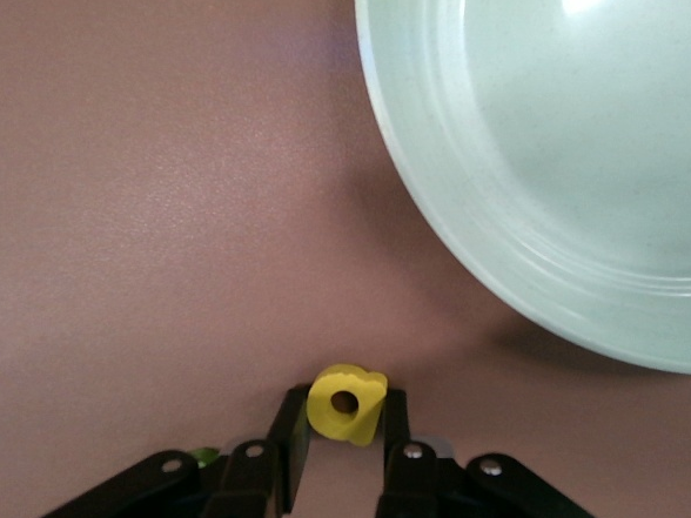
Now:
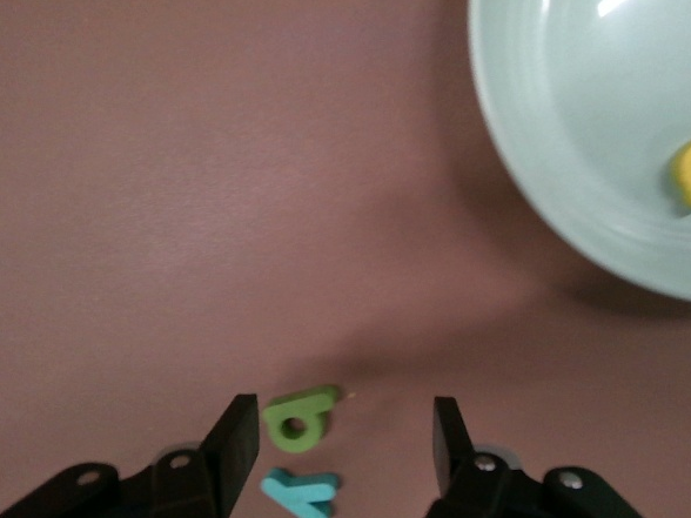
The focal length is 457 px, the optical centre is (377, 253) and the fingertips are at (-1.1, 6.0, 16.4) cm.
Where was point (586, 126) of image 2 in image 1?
[522, 138]
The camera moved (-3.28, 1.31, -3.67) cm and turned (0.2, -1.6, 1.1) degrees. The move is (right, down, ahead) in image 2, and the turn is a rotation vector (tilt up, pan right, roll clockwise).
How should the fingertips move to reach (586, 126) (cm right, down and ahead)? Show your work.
Match in image 1: (522, 138)
Lens distortion: small
With the camera's turn undone = (522, 138) rotated by (-0.2, 1.6, -1.1) degrees = (534, 136)
Disparity in x = 534 - 586 = -52 px
Pixels from centre = 534 - 377 = 157 px
Depth = (focal length * move right - pixels from centre * move ahead) / disparity = (457 * (-3.28) - 157 * (-3.67)) / (-52) = (-1498.96 - (-576.19)) / (-52) = -922.77 / (-52) = 17.7 cm
Right of the camera = (x - centre x) * depth / focal length = (586 - 377) * 17.7 / 457 = 8.1 cm
Down from the camera = (y - centre y) * depth / focal length = (126 - 253) * 17.7 / 457 = -4.9 cm
Offset = (right, down, depth) - fingertips = (8.1, -4.9, 17.7) - (-1.1, 6.0, 16.4) = (9.2, -10.9, 1.3) cm
Is that point where the fingertips would close? no
